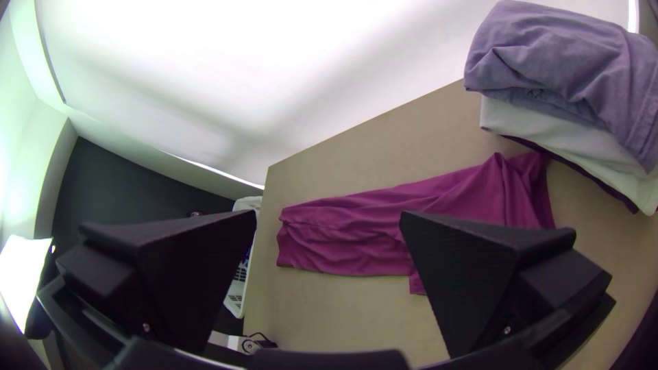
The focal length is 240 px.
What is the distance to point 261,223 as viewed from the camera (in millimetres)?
859

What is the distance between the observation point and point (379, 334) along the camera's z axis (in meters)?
0.342

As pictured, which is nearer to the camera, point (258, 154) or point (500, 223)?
point (500, 223)

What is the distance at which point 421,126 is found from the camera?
459mm

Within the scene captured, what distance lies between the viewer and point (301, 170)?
768mm

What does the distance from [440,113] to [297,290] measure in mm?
561

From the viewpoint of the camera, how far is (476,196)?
1.004 feet

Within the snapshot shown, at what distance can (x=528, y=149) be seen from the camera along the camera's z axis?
0.877ft

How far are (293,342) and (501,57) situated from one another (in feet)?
2.446

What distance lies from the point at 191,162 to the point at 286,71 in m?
0.912

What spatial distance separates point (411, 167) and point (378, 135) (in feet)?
0.445

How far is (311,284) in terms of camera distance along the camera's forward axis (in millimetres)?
531

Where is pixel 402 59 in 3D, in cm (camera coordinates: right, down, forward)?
(16.2, -21.8, 47.5)

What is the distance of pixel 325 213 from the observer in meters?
0.572

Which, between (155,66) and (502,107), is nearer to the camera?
(502,107)

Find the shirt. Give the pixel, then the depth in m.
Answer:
(343,236), 0.501 m

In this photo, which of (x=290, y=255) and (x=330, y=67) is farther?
(x=290, y=255)

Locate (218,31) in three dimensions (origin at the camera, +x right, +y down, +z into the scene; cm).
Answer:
(-25.5, -29.1, 44.3)
